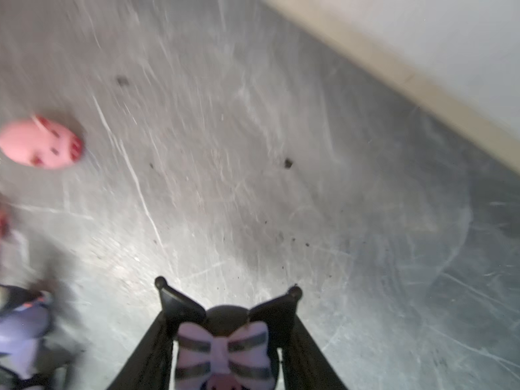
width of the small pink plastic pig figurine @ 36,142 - 3.2 centimetres
